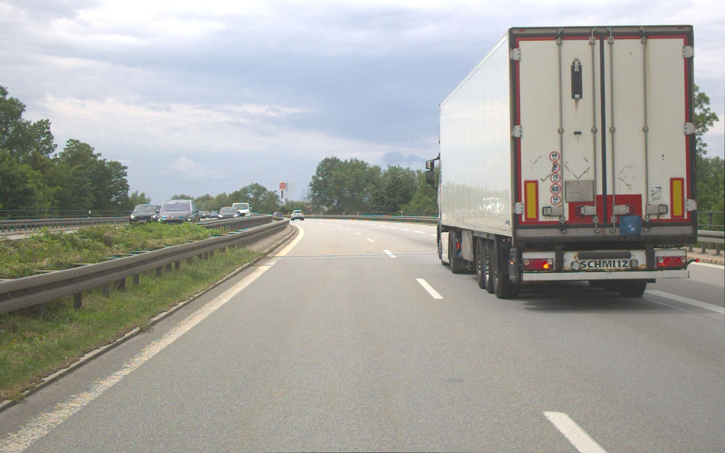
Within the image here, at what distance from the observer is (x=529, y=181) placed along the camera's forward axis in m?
17.4

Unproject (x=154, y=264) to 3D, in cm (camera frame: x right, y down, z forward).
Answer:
(-314, 64, 1975)

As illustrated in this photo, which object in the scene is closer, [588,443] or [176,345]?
[588,443]

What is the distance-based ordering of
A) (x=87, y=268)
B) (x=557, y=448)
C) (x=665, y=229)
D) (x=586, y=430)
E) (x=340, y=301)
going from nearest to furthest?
1. (x=557, y=448)
2. (x=586, y=430)
3. (x=87, y=268)
4. (x=665, y=229)
5. (x=340, y=301)

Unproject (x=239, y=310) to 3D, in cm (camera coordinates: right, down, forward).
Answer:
(-192, 140, 2055)

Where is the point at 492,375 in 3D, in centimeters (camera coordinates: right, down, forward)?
(126, 145, 1227)

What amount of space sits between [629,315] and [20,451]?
11.6 metres

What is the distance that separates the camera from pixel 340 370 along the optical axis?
1268cm

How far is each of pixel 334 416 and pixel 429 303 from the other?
1178cm

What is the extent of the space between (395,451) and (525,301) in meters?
11.5

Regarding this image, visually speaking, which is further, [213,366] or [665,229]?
[665,229]

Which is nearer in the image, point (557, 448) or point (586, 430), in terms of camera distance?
point (557, 448)

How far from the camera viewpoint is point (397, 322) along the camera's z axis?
1815cm

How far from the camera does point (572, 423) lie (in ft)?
31.4

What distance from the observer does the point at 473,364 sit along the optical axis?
13185 millimetres

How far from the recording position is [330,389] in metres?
11.3

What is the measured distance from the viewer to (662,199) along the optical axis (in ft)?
55.9

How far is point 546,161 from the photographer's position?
16.8 metres

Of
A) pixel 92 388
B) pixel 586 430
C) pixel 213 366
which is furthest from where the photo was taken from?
pixel 213 366

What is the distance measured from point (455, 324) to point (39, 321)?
18.3 ft

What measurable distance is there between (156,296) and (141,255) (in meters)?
0.82

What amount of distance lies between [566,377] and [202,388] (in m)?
3.39

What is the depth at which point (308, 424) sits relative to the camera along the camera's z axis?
953 centimetres
